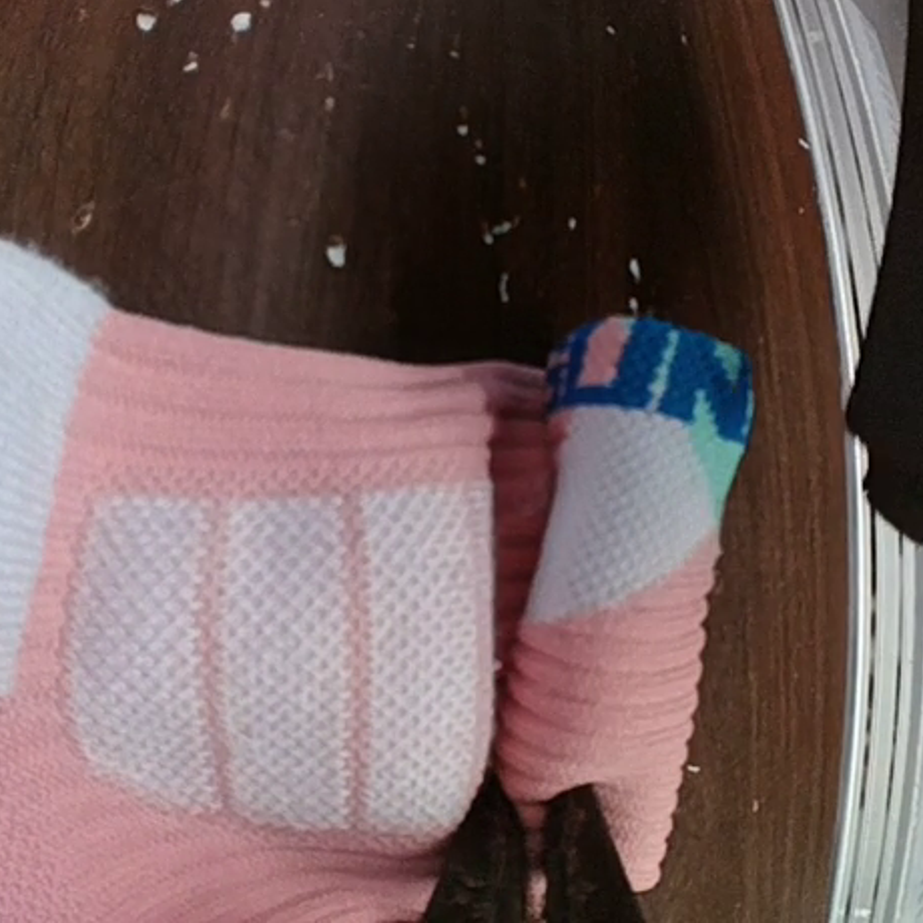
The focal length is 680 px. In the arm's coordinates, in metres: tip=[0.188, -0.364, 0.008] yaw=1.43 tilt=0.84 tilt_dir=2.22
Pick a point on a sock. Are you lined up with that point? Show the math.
Sock: at (653, 400)
Where the gripper would land if it went straight down: (501, 796)
Gap right in the picture ≈ 0.000 m
Gap up in the picture ≈ 0.059 m
Picture right, in the arm's axes = (cos(yaw), sin(yaw)) = (cos(1.43), sin(1.43)) = (0.140, 0.990)
Picture up, in the arm's axes = (-sin(yaw), cos(yaw)) = (-0.990, 0.140)
Move = gap right × picture right + gap up × picture up = 0.000 × (0.140, 0.990) + 0.059 × (-0.990, 0.140) = (-0.058, 0.008) m
New position = tip + move = (0.188, -0.364) + (-0.058, 0.008) = (0.130, -0.356) m
Distance to move = √((-0.058)² + 0.008²) = 0.059 m
Lined up (within 0.02 m)? 0.059 ≥ 0.02, so no
